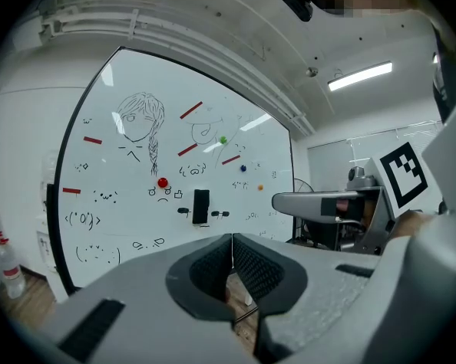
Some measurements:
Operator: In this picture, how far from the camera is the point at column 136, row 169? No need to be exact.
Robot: 11 inches
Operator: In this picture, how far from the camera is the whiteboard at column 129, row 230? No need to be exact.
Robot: 10 inches
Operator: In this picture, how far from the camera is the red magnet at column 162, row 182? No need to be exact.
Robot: 12 inches
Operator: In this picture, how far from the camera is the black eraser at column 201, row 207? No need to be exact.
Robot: 15 inches
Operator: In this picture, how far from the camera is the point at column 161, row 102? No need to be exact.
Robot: 13 inches
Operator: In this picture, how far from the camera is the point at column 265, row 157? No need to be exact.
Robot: 24 inches
